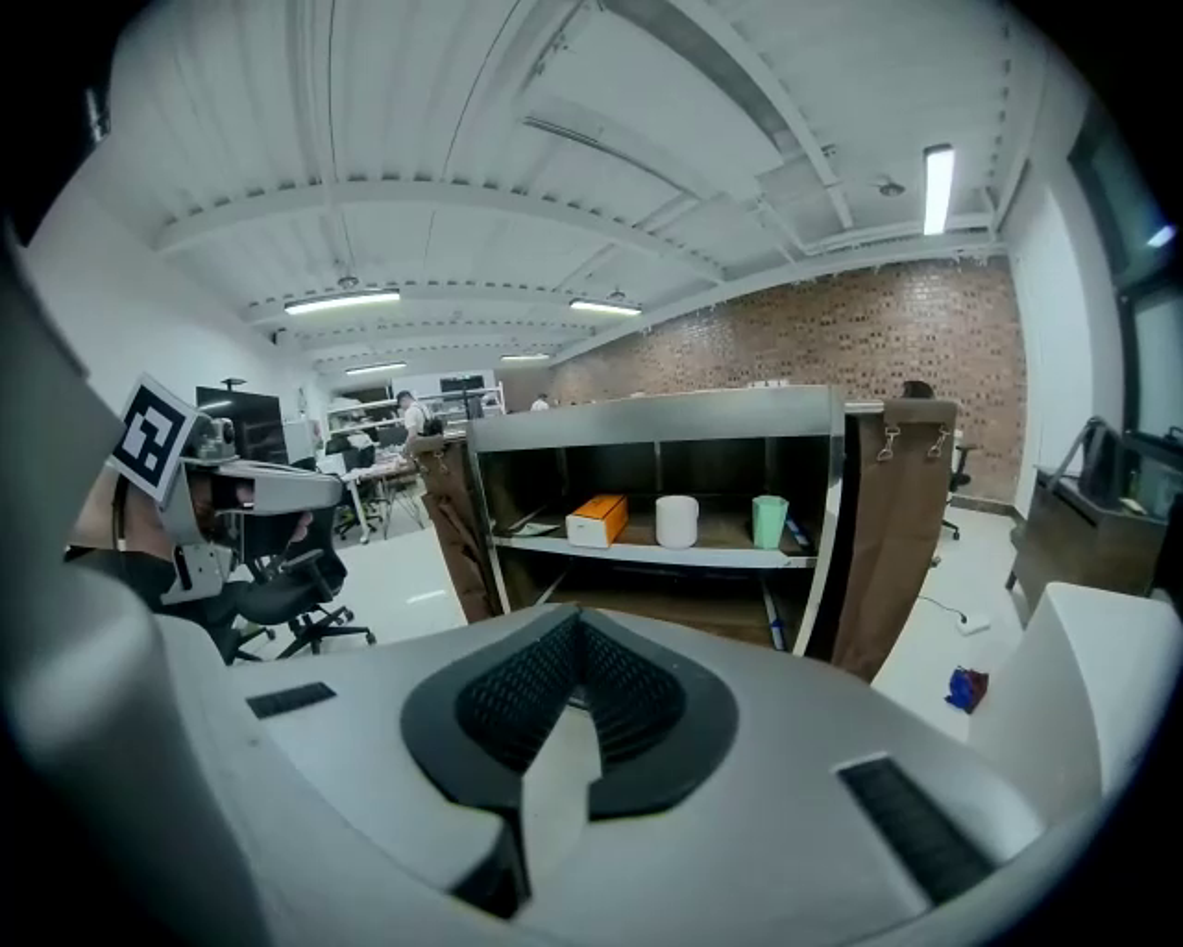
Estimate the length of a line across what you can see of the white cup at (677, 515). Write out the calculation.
Physical size ≈ 10.5 cm
Opposite edges: (677, 496), (677, 548)
Size in pixels = 548 − 496 = 52 px
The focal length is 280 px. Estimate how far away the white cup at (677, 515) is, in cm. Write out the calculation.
Depth = focal length × physical size / size in pixels = 280 × 10.5 / 52 = 56.5 cm
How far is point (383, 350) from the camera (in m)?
4.16
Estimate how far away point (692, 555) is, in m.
0.52
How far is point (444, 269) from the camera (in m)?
2.49
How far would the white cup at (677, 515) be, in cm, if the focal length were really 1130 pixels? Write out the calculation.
Depth = focal length × physical size / size in pixels = 1130 × 10.5 / 52 = 228.2 cm
